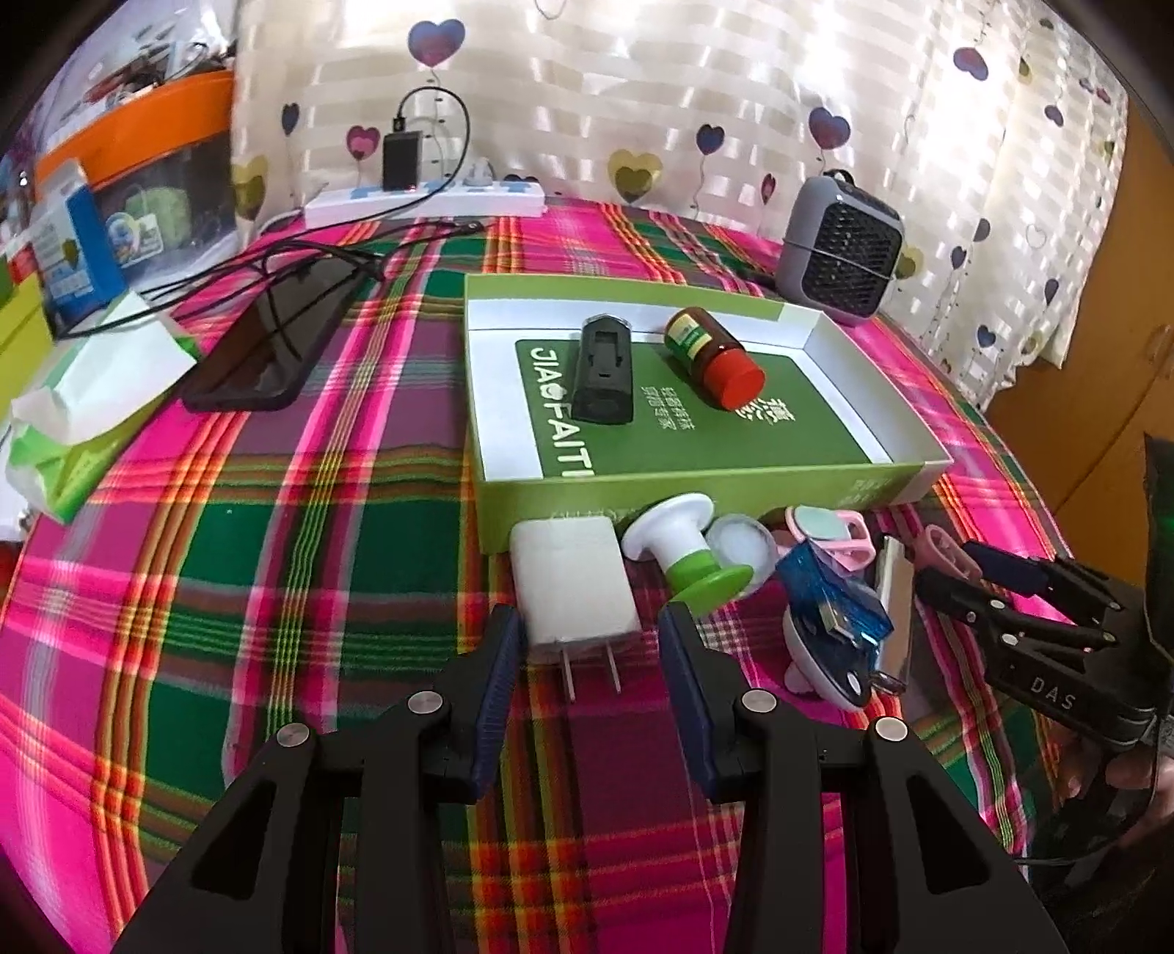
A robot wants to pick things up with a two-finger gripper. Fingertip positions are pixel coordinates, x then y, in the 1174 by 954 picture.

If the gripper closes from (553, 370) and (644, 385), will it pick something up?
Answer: Yes

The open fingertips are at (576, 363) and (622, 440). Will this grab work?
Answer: No

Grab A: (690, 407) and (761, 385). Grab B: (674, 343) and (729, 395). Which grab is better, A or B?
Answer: A

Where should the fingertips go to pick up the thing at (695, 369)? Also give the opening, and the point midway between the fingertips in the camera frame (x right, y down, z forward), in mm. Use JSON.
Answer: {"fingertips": [[643, 336], [770, 410]], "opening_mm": 82, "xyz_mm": [64, -69, 232]}

